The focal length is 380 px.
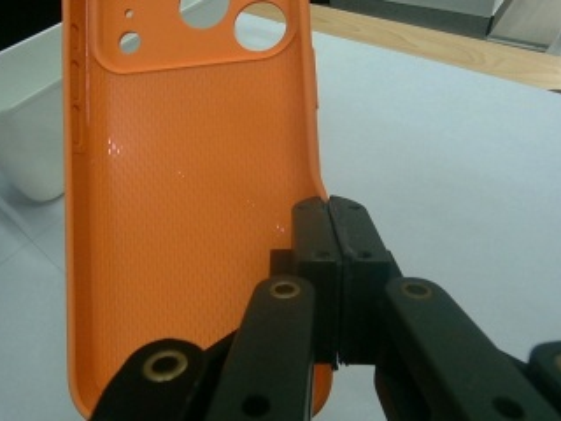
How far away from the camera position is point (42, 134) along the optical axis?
308 millimetres

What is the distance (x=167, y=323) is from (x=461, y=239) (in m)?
0.227

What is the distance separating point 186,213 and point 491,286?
0.706 ft

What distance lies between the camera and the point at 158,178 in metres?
0.110

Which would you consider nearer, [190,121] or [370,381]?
[190,121]

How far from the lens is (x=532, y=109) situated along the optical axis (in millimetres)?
336

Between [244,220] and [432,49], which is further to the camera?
[432,49]

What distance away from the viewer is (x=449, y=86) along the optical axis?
373mm

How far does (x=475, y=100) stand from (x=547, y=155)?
0.086m

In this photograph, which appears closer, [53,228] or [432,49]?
[53,228]

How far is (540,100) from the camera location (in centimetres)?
34.2

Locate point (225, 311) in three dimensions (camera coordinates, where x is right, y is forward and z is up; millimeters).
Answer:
(-15, 103, -27)

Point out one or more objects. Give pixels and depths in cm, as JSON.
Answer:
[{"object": "case", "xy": [190, 185], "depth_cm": 10.9}]

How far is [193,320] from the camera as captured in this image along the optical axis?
0.103 metres

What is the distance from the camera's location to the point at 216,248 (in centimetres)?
10.5

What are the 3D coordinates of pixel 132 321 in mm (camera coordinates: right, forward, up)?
(-40, 104, -30)

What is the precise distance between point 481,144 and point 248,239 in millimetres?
286

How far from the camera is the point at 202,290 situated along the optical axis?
4.08 inches
